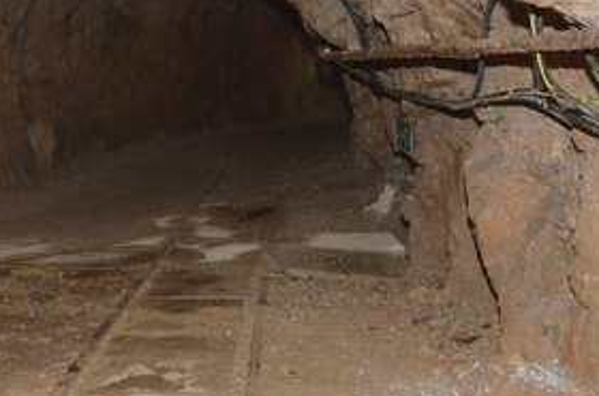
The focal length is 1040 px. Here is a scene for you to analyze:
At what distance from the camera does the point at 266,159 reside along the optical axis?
20583 millimetres

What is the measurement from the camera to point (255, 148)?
73.9ft

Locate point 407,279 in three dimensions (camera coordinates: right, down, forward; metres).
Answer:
(1.01, 0.76, 10.21)

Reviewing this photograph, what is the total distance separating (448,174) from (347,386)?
345 cm

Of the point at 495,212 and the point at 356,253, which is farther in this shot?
the point at 356,253

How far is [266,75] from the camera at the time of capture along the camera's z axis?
1158 inches

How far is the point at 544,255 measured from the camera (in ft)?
24.2

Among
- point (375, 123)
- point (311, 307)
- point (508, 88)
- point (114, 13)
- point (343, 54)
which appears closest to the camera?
point (508, 88)

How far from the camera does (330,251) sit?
11.6 m

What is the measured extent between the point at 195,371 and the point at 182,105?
57.6 ft

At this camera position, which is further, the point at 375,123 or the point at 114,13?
the point at 114,13

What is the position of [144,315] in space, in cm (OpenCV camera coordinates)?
(-126, 96, 849)

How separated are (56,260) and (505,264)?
5075 millimetres

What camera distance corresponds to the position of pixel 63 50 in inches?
708

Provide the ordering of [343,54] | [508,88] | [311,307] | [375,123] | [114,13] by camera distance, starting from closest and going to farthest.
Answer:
[508,88] < [311,307] < [343,54] < [375,123] < [114,13]

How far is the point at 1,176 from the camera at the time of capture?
15.4 m

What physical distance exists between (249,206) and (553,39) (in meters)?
9.64

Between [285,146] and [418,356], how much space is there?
1524cm

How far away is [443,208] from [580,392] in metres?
3.83

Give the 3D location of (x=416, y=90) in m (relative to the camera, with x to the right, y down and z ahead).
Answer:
(1.08, -1.01, 9.95)

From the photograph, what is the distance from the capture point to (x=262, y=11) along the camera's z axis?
2699 cm

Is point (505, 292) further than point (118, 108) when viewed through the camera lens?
No

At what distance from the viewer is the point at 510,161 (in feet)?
25.5
